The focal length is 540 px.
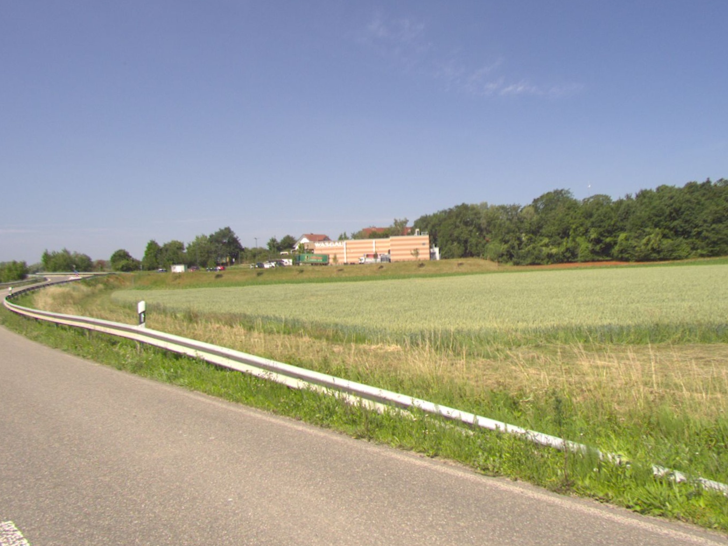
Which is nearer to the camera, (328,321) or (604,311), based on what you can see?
(604,311)

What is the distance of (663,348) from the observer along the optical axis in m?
15.1

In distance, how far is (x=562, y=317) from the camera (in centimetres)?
1765

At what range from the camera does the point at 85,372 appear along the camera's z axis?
10643 mm

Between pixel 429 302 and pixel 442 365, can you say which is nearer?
pixel 442 365

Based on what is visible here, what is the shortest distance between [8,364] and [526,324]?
1349cm

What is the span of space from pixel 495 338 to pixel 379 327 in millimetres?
3966

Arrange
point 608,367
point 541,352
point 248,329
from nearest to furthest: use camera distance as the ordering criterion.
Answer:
point 608,367, point 541,352, point 248,329

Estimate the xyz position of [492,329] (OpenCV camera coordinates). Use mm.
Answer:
(3922, 1687, 16054)

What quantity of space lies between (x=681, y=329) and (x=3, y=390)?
17047 mm

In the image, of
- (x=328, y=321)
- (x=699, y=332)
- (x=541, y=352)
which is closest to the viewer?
(x=541, y=352)

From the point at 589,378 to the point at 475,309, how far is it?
11.8 metres

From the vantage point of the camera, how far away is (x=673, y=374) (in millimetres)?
11404

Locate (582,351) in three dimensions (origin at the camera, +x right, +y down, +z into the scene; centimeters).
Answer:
(614, 215, 1464)

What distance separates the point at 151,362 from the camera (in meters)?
10.0

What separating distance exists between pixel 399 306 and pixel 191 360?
18.6 m

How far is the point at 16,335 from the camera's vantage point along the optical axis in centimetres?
1997

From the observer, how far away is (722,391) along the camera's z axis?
9440 mm

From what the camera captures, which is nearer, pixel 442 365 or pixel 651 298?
pixel 442 365

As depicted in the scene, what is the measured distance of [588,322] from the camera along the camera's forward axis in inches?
654

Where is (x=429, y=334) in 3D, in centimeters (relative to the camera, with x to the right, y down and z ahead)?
(200, 181, 1601)

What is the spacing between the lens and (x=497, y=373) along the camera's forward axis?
12.1 meters

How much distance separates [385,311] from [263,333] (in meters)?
5.74
